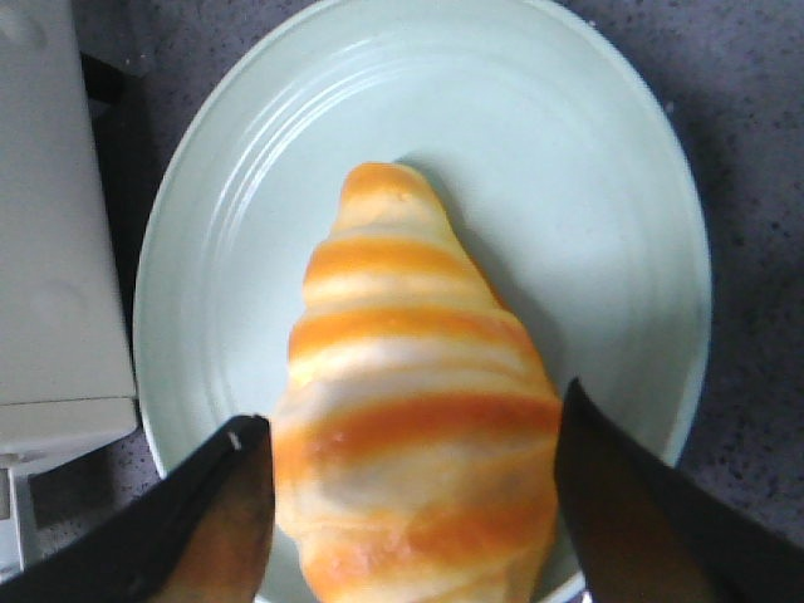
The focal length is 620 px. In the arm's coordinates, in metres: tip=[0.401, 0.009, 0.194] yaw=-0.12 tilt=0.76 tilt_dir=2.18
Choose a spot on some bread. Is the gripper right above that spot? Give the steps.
Bread: pixel (417, 417)
Spot straight below the gripper: (446, 451)
Offset right in the image: about -0.006 m
Offset up in the image: about 0.006 m
Image right, in the arm's axes = (cos(yaw), sin(yaw)) = (cos(-0.12), sin(-0.12)) = (0.993, -0.120)
Image up, in the arm's axes = (-sin(yaw), cos(yaw)) = (0.120, 0.993)
Move = offset right * image right + offset up * image up = -0.006 * (0.993, -0.120) + 0.006 * (0.120, 0.993) = (-0.005, 0.007) m
New position = tip + move = (0.401, 0.009) + (-0.005, 0.007) = (0.396, 0.016) m
Distance to move = sqrt((-0.005)^2 + 0.007^2) = 0.009 m
Lined up (within 0.02 m)? 0.009 < 0.02, so yes
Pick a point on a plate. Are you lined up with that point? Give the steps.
Plate: pixel (548, 150)
Spot straight below the gripper: (446, 451)
Offset right in the image: about 0.008 m
Offset up in the image: about 0.081 m
Image right, in the arm's axes = (cos(yaw), sin(yaw)) = (cos(-0.12), sin(-0.12)) = (0.993, -0.120)
Image up, in the arm's axes = (-sin(yaw), cos(yaw)) = (0.120, 0.993)
Move = offset right * image right + offset up * image up = 0.008 * (0.993, -0.120) + 0.081 * (0.120, 0.993) = (0.018, 0.079) m
New position = tip + move = (0.401, 0.009) + (0.018, 0.079) = (0.419, 0.088) m
Distance to move = sqrt(0.018^2 + 0.079^2) = 0.081 m
Lined up (within 0.02 m)? 0.081 >= 0.02, so no
